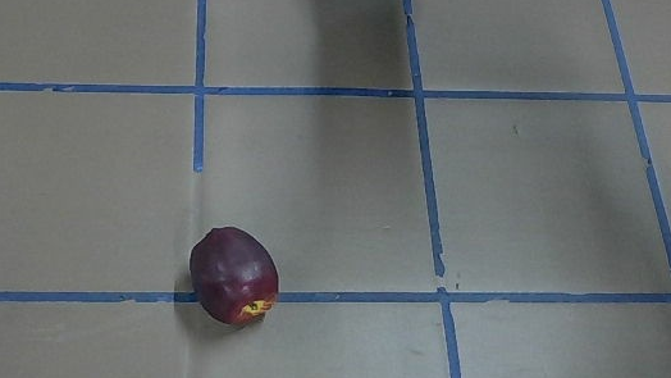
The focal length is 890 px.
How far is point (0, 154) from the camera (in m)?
0.917
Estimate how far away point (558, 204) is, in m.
0.921
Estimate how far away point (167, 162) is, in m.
0.925
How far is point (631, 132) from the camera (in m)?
0.971
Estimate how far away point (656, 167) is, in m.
0.948
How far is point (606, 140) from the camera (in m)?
0.961
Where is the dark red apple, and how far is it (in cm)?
(234, 277), 79.3 cm
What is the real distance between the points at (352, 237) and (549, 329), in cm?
20.7
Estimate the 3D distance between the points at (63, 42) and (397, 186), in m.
0.402
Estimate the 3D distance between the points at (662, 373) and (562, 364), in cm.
9.3
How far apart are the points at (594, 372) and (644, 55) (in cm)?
39.4
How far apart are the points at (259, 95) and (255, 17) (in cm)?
10.9
